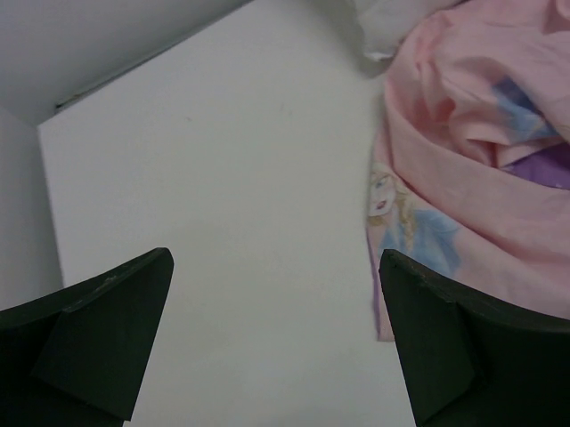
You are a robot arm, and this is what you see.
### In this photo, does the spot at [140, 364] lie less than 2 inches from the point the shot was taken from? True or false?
False

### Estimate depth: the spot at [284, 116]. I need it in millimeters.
431

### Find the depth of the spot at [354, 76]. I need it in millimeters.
428

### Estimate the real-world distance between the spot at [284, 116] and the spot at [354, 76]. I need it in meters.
0.099

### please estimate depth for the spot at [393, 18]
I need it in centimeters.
38.0

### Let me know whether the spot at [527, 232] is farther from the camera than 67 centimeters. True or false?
False

